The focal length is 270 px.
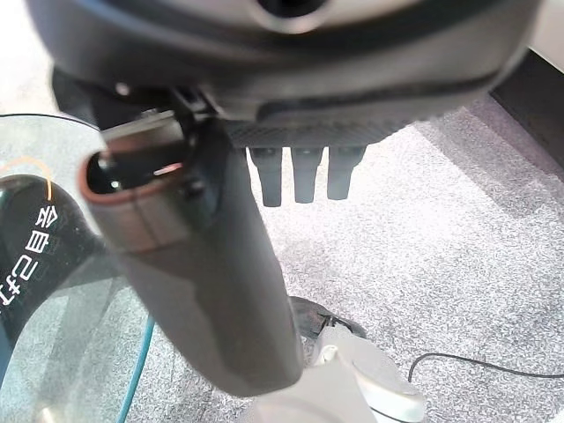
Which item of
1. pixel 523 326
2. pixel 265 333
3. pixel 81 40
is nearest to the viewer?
pixel 81 40

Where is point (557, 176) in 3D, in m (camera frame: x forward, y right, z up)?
(0.565, 0.595, 0.096)

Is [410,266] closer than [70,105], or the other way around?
[70,105]

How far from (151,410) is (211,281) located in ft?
2.142

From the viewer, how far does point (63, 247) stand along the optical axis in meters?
0.311

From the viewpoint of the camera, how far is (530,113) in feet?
1.924

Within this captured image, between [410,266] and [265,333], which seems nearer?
[265,333]

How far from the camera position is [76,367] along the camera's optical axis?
24.15 inches

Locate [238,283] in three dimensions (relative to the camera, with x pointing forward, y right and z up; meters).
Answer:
(0.068, -0.011, -0.016)

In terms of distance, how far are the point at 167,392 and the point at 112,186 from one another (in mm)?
635

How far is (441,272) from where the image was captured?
0.550 m

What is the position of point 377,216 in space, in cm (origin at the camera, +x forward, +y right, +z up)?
(59.7, 21.7, 1.0)

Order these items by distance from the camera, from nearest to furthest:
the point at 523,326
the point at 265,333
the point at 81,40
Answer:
the point at 81,40 → the point at 265,333 → the point at 523,326

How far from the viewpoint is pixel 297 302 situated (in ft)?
1.827

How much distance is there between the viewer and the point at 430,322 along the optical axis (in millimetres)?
531

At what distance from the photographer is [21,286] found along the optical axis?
0.296 meters

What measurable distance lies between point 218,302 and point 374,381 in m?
0.213

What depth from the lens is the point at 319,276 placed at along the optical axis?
0.581 meters

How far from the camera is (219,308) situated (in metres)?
0.068

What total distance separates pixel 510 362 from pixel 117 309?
0.831 meters

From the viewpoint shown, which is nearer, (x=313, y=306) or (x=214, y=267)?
(x=214, y=267)

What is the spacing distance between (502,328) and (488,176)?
0.315m

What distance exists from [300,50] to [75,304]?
81.8 cm
